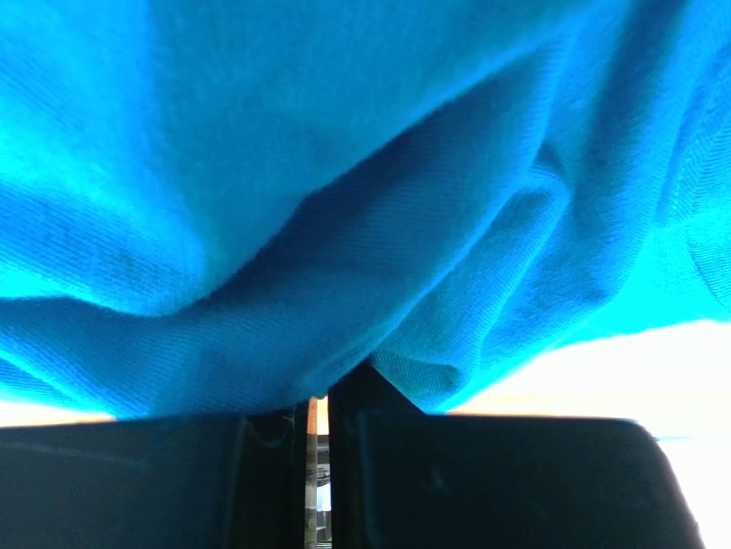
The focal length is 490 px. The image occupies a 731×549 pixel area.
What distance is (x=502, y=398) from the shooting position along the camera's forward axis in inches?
10.43

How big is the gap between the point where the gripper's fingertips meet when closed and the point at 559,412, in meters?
0.231

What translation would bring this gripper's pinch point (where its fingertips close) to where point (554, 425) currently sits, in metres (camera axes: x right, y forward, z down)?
(0.026, -0.115, -0.006)

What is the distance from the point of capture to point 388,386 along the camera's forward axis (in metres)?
0.093

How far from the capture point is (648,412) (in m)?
0.368

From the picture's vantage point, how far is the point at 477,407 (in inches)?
10.69

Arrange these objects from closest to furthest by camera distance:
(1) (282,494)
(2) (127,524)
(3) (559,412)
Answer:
(2) (127,524) < (1) (282,494) < (3) (559,412)

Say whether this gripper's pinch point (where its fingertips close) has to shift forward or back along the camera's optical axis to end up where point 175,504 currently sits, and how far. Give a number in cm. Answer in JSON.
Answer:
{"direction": "back", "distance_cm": 11.9}

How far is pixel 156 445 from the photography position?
3.2 cm

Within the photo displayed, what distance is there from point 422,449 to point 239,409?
0.054 meters

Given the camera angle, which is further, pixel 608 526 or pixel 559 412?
pixel 559 412

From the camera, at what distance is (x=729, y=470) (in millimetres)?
502

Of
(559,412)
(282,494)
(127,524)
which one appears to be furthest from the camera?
(559,412)

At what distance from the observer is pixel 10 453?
0.031 meters

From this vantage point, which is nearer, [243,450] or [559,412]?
[243,450]

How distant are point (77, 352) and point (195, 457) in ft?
0.200

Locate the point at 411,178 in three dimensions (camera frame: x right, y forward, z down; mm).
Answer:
(7, 82, -16)

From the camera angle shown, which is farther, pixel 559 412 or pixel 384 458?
pixel 559 412

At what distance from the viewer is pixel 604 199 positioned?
0.342ft

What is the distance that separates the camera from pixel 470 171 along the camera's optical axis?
8.3 cm

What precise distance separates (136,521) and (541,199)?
0.299ft

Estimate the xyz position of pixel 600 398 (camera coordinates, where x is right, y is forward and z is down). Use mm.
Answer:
(138, 302, 73)

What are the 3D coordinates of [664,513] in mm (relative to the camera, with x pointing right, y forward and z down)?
(18, 32, 15)

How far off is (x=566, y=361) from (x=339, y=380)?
16.3 centimetres
